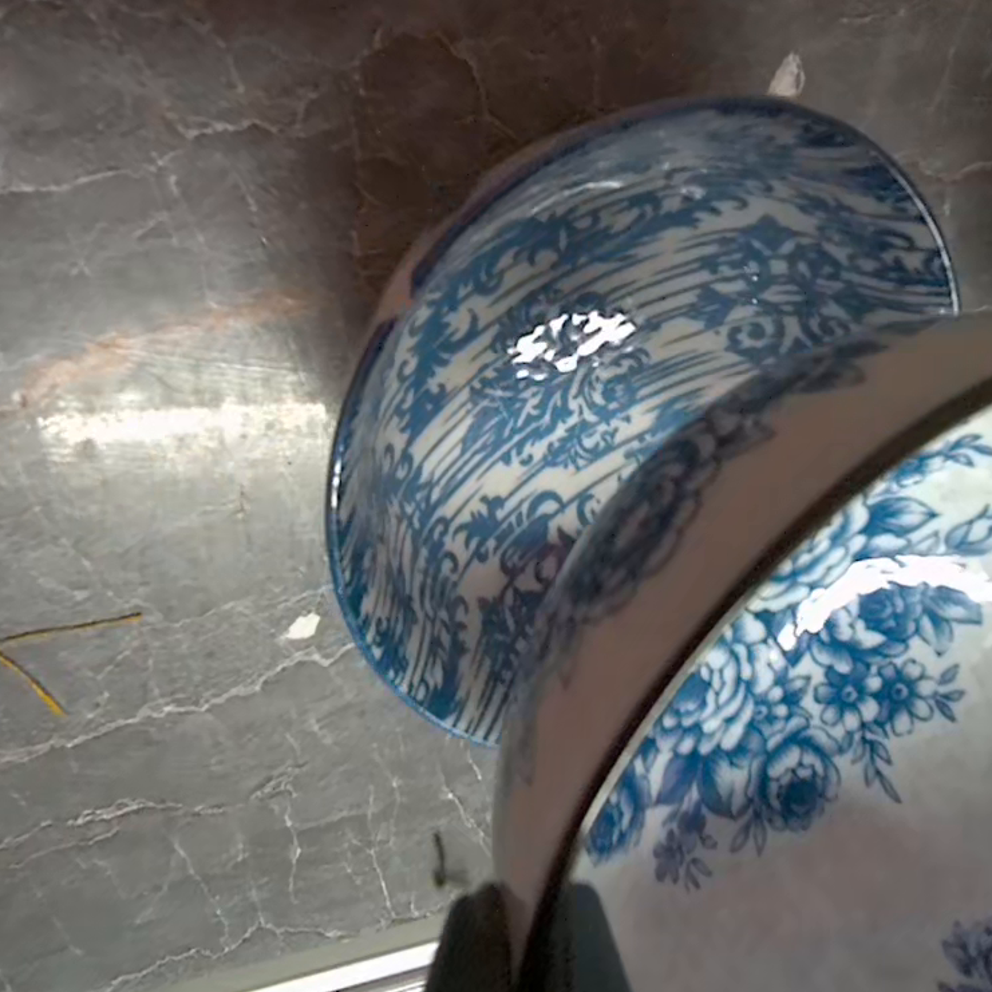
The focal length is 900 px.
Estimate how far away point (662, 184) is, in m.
0.13
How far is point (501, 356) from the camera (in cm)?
13.3
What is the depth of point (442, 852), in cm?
26.4
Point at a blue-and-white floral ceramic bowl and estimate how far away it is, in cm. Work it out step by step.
Pixel: (690, 241)
Edges: (339, 598), (847, 126)
Apparent size = sqrt((847 - 339)**2 + (598 - 126)**2) = 693 px
Physical size ~ 10.3 cm
Distance = focal length * physical size / apparent size = 900 * 10.3 / 693 = 13.4 cm
